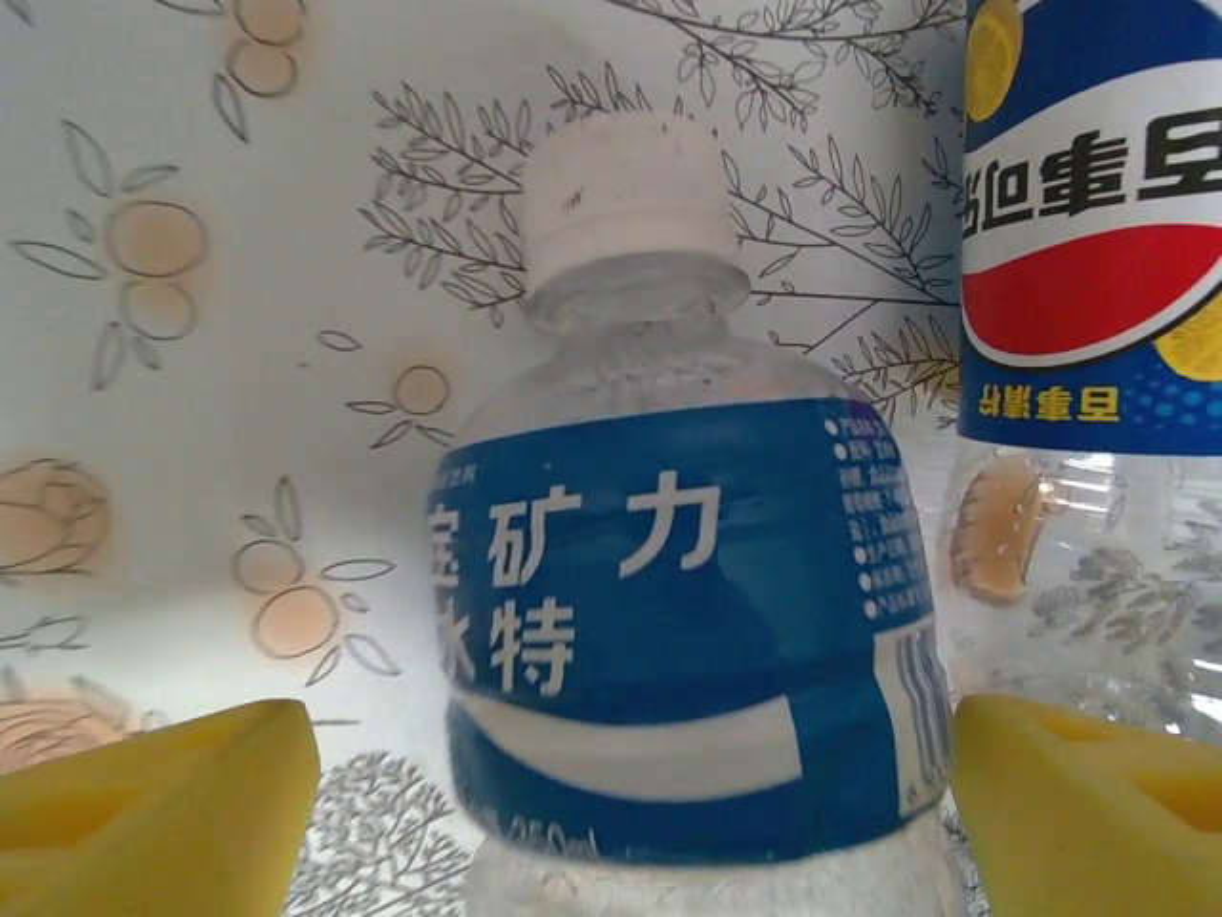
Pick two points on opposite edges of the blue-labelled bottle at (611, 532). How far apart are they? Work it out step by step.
Actual size ~ 5.6 cm
Edges: (436, 549), (910, 504)
Size in pixels = sqrt((910 - 436)**2 + (549 - 504)**2) = 476 px
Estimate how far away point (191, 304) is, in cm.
10.9
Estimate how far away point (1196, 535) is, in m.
0.172
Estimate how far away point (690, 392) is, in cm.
8.0
